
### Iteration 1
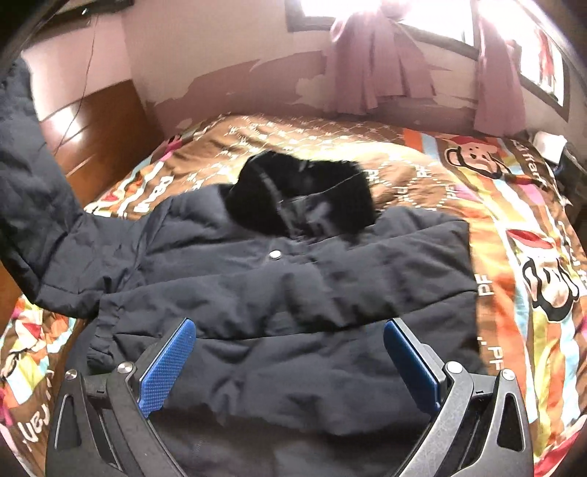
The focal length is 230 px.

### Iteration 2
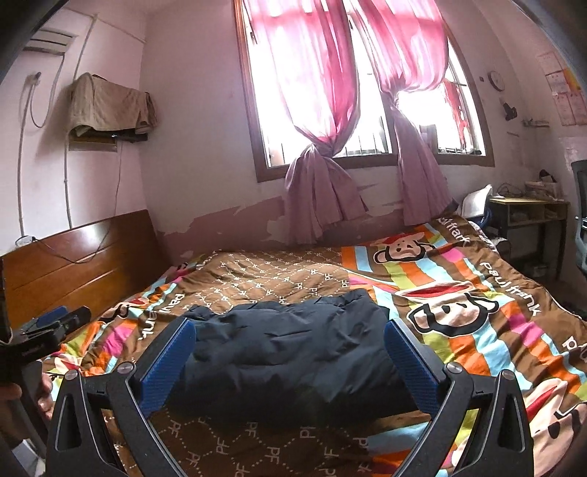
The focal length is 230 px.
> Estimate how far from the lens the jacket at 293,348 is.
35.4 cm
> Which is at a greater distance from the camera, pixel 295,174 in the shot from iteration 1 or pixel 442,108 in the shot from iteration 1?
Pixel 442,108 in the shot from iteration 1
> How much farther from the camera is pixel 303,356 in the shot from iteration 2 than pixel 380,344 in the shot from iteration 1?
15.0 cm
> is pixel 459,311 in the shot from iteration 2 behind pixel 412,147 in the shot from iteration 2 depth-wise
No
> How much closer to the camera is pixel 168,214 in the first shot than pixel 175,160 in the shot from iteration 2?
100.3 cm
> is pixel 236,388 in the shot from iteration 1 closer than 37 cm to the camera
Yes
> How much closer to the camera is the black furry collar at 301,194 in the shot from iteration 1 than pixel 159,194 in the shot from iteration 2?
105.0 cm
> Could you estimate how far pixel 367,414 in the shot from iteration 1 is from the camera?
14.9 cm
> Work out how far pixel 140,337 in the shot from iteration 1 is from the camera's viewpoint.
21.1 cm
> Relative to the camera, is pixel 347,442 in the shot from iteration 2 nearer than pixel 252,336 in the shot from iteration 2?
Yes
